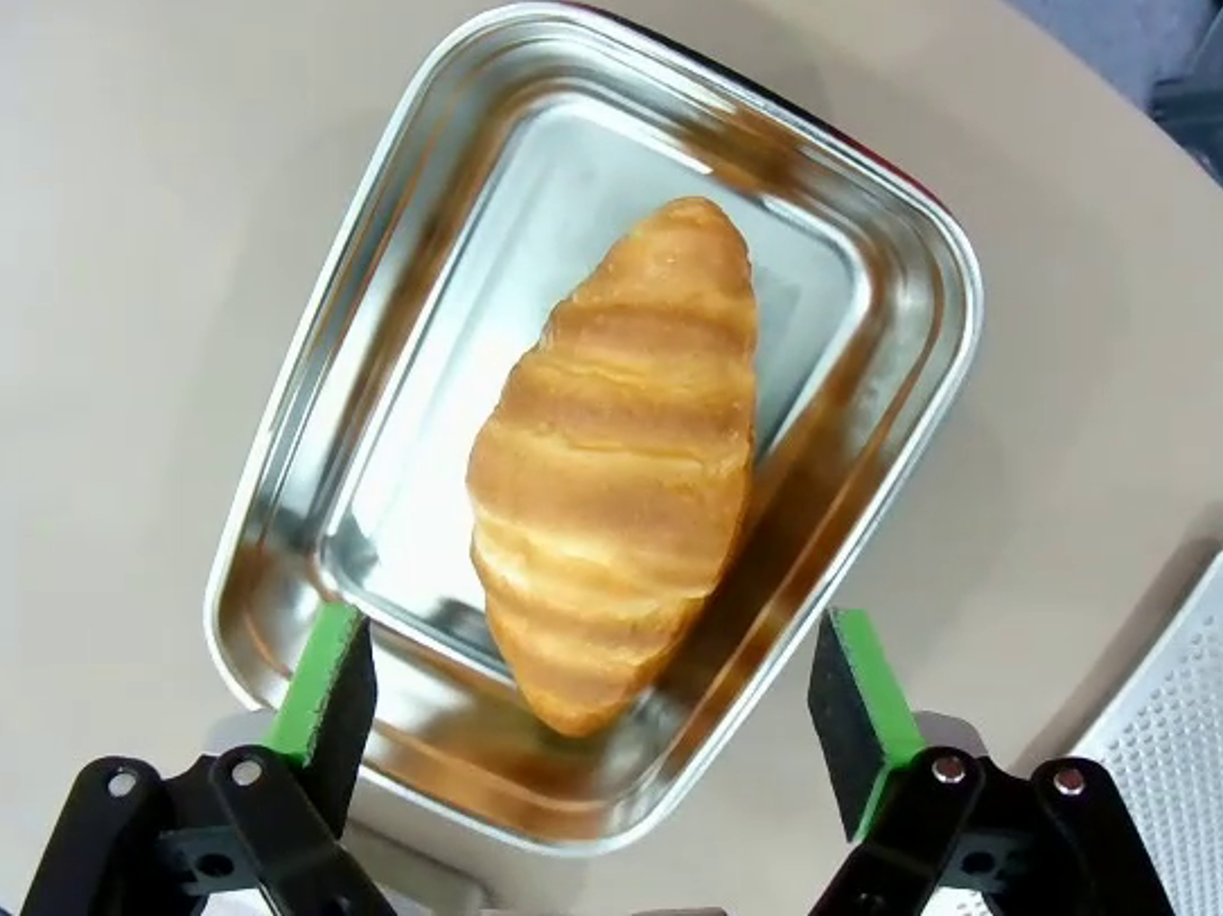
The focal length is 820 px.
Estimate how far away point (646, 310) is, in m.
0.182
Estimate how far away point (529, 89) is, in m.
0.193
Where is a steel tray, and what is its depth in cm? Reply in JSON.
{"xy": [461, 287], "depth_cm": 21.1}
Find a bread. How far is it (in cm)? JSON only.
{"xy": [621, 461], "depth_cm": 17.8}
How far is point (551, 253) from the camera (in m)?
0.208
